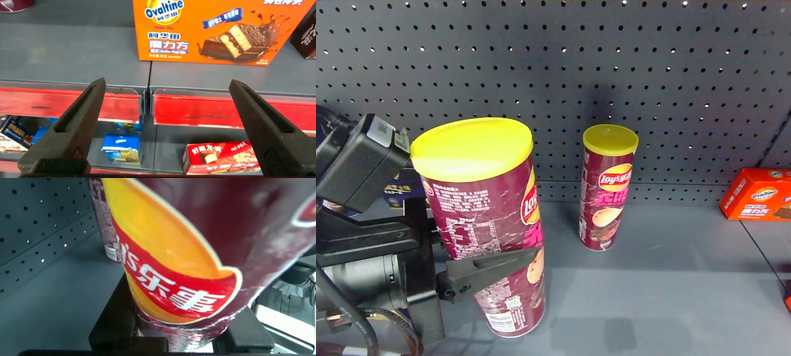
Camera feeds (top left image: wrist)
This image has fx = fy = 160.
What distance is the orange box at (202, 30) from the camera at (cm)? 17.6cm
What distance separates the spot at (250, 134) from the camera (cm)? 9.5cm
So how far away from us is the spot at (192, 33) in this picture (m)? 0.180m
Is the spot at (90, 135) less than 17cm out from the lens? yes
